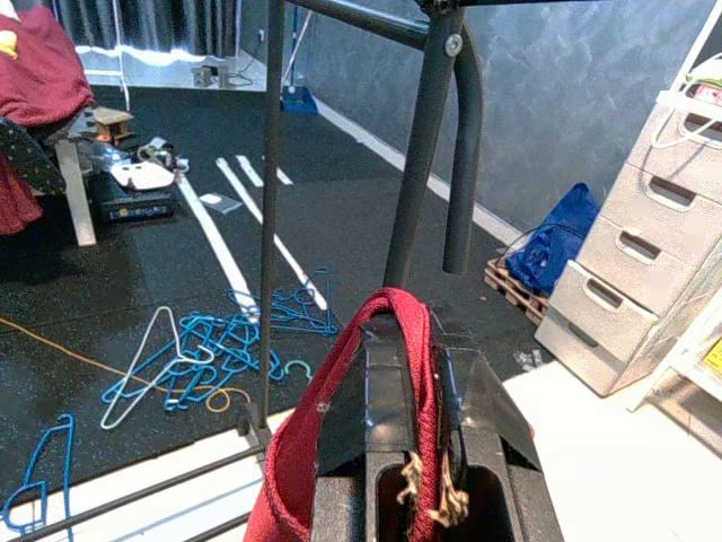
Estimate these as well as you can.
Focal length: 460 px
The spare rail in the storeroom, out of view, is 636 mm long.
**The spot at pixel column 228, row 492 or the spot at pixel column 582, row 412: which one is farther away from the camera?**
spot at pixel column 582, row 412

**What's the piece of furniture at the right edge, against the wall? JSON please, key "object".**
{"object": "drawer unit"}

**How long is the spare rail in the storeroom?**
The spare rail is 636 mm long.

**How far into the scene is the spot at pixel column 533, row 325, counting from the camera in cm? Digits only.**
148

**what depth is the blue bag near column 558, row 243 at
Measure in cm. Digits only.**
153

**distance camera the spot at pixel column 269, row 324
Measure in cm. Digits only.**
72

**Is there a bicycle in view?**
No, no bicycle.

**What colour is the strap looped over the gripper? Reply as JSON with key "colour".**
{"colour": "red"}

